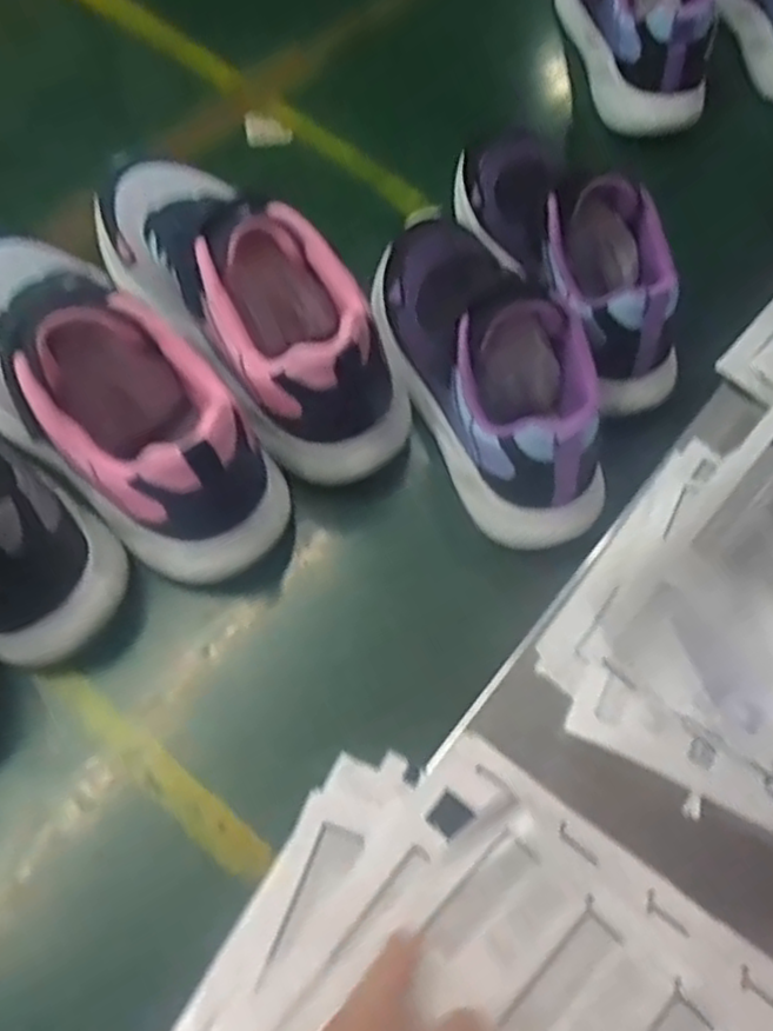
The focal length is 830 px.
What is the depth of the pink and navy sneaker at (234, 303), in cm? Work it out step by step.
Edges: (132, 159), (397, 456)
Real size across the line of sight ~ 20.8 cm
Size in pixels = sqrt((397 - 132)**2 + (456 - 159)**2) = 398 px
Distance from the camera = focal length * real size / size in pixels = 830 * 20.8 / 398 = 43.4 cm
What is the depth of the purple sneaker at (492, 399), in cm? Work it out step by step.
Edges: (421, 217), (579, 537)
Real size across the line of sight ~ 18.6 cm
Size in pixels = sqrt((579 - 421)**2 + (537 - 217)**2) = 357 px
Distance from the camera = focal length * real size / size in pixels = 830 * 18.6 / 357 = 43.2 cm
